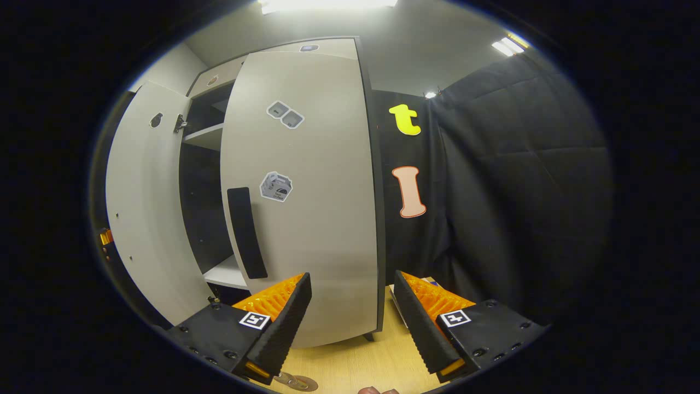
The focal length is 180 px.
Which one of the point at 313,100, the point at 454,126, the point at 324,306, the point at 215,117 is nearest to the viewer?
the point at 313,100

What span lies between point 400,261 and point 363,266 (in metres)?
0.772

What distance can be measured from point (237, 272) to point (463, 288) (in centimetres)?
123.1

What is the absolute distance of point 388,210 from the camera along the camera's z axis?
96.6 centimetres

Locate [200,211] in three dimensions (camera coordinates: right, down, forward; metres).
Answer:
(-0.467, -0.007, 0.449)

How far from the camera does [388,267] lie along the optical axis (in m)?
1.008

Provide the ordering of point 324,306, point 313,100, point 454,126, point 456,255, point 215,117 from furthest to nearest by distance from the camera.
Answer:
1. point 456,255
2. point 454,126
3. point 215,117
4. point 324,306
5. point 313,100

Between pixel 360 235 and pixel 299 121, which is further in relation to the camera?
pixel 360 235

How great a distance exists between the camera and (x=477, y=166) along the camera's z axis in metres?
0.734

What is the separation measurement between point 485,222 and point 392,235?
0.546m

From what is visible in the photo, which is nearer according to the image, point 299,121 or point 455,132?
point 299,121

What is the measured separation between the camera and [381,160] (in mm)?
942

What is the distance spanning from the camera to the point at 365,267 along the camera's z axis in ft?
1.149

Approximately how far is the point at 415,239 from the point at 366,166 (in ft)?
2.861

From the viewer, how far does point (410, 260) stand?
1.046 meters

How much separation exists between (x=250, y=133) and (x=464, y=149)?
103.4 centimetres

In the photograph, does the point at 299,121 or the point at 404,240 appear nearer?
the point at 299,121

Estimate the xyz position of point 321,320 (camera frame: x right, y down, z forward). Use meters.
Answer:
(-0.052, 0.287, 0.350)

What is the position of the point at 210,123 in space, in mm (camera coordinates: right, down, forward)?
(-501, -383, 450)

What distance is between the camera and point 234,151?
252 millimetres

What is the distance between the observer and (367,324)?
38.2 centimetres

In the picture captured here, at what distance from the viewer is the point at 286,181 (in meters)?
0.287

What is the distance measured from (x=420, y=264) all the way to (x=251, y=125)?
1.199 m
